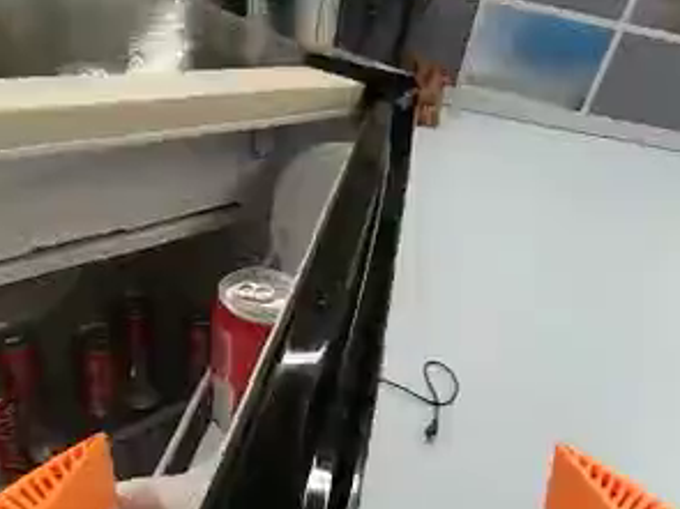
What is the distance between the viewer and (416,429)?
4.029 feet

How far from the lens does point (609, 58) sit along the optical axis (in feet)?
11.942

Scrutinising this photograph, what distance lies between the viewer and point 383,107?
1.620ft

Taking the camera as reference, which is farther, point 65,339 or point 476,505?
point 476,505

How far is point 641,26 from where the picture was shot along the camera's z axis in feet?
11.679

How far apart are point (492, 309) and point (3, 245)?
154.6 cm

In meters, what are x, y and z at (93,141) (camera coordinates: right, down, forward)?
(-0.150, -0.067, 0.349)

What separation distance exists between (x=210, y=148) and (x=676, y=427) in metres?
1.456

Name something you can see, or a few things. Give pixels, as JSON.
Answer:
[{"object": "red can", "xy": [245, 325]}]

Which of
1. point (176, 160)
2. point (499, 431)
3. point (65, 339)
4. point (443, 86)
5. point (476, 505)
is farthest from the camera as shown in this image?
point (443, 86)

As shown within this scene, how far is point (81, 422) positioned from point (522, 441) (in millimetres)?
1010

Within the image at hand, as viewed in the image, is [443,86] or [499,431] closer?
[499,431]

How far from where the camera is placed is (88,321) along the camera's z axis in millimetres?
647

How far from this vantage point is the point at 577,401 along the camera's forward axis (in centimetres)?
142.7

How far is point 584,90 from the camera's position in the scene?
3.732 metres

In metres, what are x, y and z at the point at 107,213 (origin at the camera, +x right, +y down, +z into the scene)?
(-0.194, -0.032, 0.471)

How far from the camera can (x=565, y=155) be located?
3374mm

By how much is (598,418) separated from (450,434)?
0.440m
